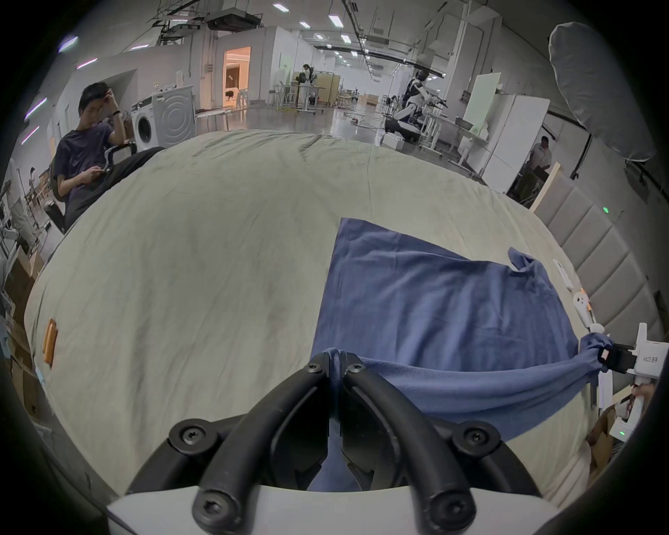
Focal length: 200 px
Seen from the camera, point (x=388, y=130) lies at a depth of 307.4 centimetres.
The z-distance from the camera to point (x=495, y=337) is 22.9 centimetres.
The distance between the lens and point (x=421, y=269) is 29.3 centimetres.
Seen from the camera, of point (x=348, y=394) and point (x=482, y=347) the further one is point (x=482, y=347).
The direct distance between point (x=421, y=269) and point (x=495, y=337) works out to 16.6 centimetres.
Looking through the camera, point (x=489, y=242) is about 41.0 centimetres away.
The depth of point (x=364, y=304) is 24.2 centimetres.
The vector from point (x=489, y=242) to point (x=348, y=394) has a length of 52.9 centimetres.
